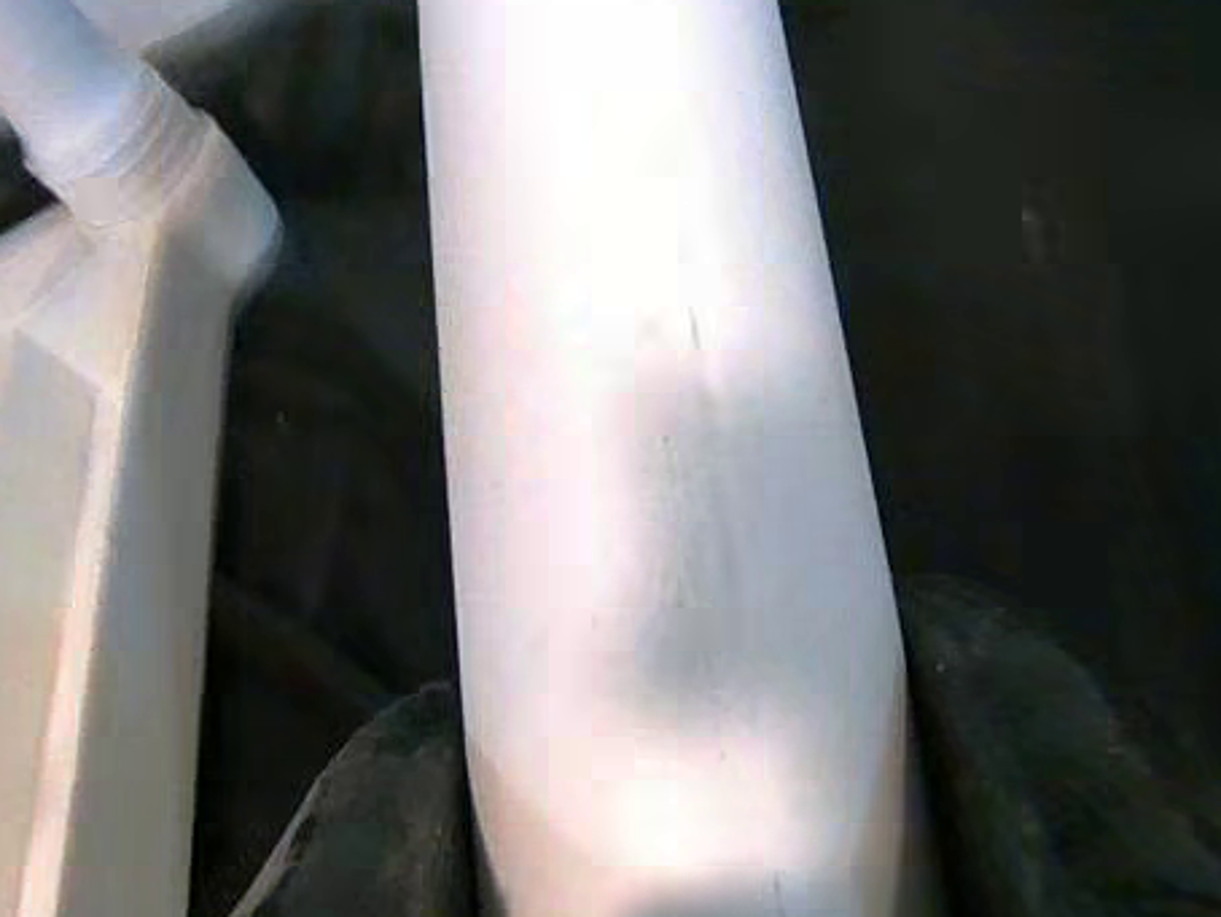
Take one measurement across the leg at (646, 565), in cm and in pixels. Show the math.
Physical span ≈ 3.4 cm
Endpoints: (455, 584), (884, 543)
Apparent span = sqrt((884 - 455)^2 + (584 - 543)^2) = 431 px
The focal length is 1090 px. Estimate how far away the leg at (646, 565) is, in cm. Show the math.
Distance from the camera = focal length * physical span / apparent span = 1090 * 3.4 / 431 = 8.6 cm
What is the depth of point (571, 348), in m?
0.088
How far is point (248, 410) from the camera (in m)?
0.289
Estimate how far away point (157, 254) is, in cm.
29.1
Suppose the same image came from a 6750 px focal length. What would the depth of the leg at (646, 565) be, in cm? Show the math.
Distance from the camera = focal length * physical span / apparent span = 6750 * 3.4 / 431 = 53.2 cm
